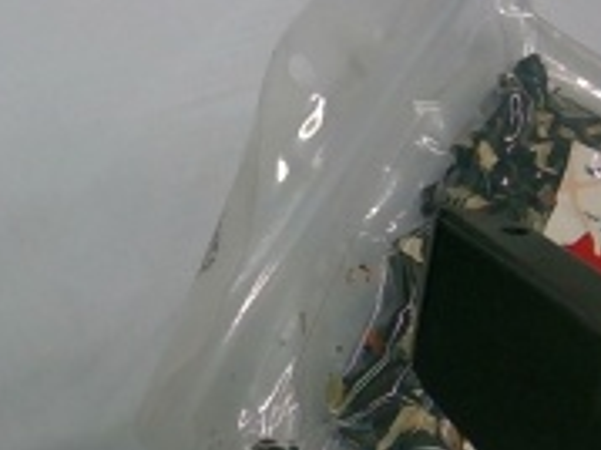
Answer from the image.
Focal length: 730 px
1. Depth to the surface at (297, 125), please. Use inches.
That's 6.6 inches.
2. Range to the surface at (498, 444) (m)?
Close to 0.096 meters.
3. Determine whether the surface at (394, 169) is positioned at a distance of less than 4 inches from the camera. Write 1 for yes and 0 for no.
0
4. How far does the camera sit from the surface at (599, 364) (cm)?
Somewhere near 8.3 centimeters.
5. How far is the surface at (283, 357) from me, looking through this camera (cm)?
Estimated at 14.0 centimeters.
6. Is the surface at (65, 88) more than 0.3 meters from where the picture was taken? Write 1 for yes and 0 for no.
0
